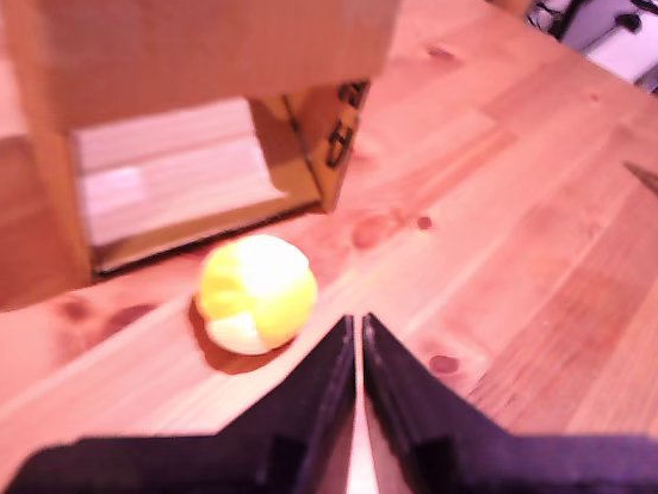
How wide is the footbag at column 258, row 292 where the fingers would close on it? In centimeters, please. Something like 5.5cm.
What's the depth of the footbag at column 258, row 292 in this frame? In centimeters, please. Close to 24.5cm.
